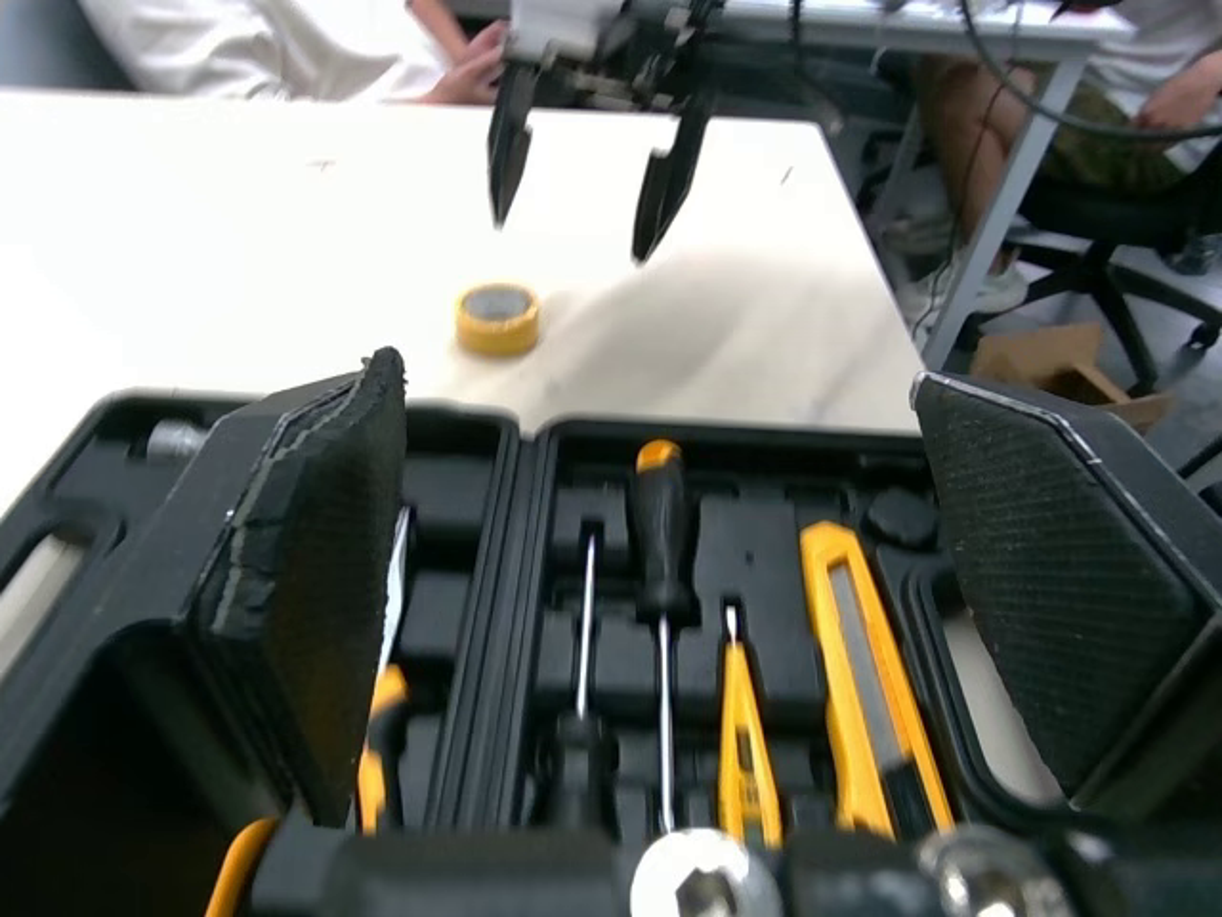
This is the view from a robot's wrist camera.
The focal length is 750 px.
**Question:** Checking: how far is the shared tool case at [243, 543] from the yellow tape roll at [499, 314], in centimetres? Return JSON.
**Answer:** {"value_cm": 37.2}

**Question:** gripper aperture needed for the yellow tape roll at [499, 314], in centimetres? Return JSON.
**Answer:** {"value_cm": 4.4}

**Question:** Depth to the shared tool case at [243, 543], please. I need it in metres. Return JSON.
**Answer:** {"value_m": 0.058}

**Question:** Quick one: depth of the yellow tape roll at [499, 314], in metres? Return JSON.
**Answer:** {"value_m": 0.419}

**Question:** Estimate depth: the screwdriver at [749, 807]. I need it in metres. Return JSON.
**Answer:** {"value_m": 0.220}

